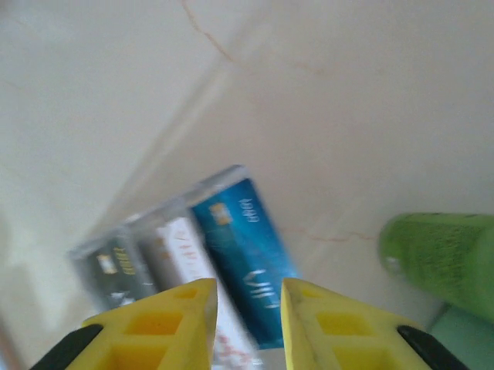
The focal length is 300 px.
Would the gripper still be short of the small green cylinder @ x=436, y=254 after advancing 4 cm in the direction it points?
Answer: Yes
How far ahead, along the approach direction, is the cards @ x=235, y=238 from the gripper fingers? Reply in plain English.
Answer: Roughly 5.4 cm.
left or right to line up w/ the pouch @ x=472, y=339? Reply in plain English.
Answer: Going by the photo, right.
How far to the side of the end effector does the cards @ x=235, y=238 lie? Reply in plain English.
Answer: Something like 0.7 cm left.
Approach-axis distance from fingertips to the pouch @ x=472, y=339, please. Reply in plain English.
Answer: 4.4 cm in the pointing direction.
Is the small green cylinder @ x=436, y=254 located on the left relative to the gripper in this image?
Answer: No
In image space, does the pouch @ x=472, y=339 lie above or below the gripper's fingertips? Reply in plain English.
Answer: The pouch @ x=472, y=339 appears below the gripper's fingertips in the image.
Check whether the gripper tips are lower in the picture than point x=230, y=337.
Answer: No.
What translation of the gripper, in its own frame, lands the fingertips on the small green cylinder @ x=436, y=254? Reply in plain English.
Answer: It's 9.4 cm right, 2.7 cm down and 5.1 cm forward in the gripper's frame.
